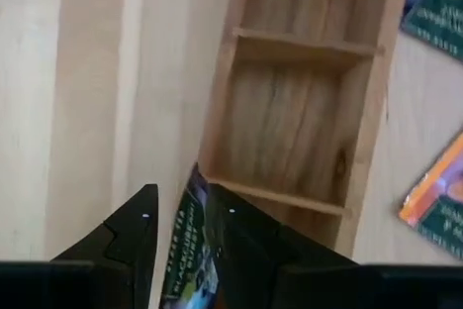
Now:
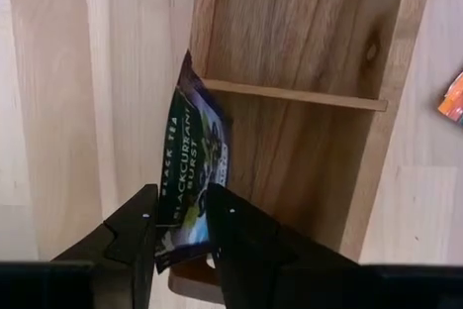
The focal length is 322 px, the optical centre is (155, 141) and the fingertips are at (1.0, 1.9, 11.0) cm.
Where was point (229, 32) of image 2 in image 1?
[230, 137]
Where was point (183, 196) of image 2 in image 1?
[183, 273]
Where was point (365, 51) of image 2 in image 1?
[336, 165]
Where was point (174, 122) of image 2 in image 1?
[181, 214]
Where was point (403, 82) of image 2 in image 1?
[362, 196]
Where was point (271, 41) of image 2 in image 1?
[264, 148]
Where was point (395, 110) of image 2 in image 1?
[357, 217]
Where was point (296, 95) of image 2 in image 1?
[280, 197]
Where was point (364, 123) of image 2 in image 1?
[334, 225]
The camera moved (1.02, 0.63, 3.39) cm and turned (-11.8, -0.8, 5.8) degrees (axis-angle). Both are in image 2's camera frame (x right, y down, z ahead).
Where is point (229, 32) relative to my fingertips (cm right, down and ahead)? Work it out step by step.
In image 1: (230, 137)
Lens distortion: small
With the camera's turn undone = (230, 137) rotated by (11.8, 0.8, -5.8) degrees = (233, 61)
Disparity in y = 61 − 32 = 29 px
Pixels from centre = 61 − 141 = -80 px
Depth = (focal length × move down − pixels from centre × move ahead) ÷ disparity = (322 × 0.63 − (-80) × 3.39) ÷ 29 = (202.86 − (-271.2)) ÷ 29 = 474.06 ÷ 29 = 16.3 cm
Right of the camera = (x − centre x) × depth ÷ focal length = (229 − 155) × 16.3 ÷ 322 = 3.7 cm
Down from the camera = (y − centre y) × depth ÷ focal length = (32 − 141) × 16.3 ÷ 322 = -5.5 cm
From the fingertips = (right, down, depth) − fingertips = (3.7, -5.5, 16.3) − (1.0, 1.9, 11.0) = (2.7, -7.4, 5.3) cm
Would closing now pinch that exact spot? no
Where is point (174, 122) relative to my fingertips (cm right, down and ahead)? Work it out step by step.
In image 1: (181, 214)
Lens distortion: small
With the camera's turn undone = (181, 214) rotated by (11.8, 0.8, -5.8) degrees = (189, 143)
Disparity in y = 143 − 122 = 21 px
Pixels from centre = 143 − 141 = 2 px
Depth = (focal length × move down − pixels from centre × move ahead) ÷ disparity = (322 × 0.63 − 2 × 3.39) ÷ 21 = (202.86 − 6.78) ÷ 21 = 196.08 ÷ 21 = 9.3 cm
Right of the camera = (x − centre x) × depth ÷ focal length = (174 − 155) × 9.3 ÷ 322 = 0.5 cm
Down from the camera = (y − centre y) × depth ÷ focal length = (122 − 141) × 9.3 ÷ 322 = -0.5 cm
From the fingertips = (right, down, depth) − fingertips = (0.5, -0.5, 9.3) − (1.0, 1.9, 11.0) = (-0.5, -2.4, -1.7) cm
Would closing now pinch that exact spot? no
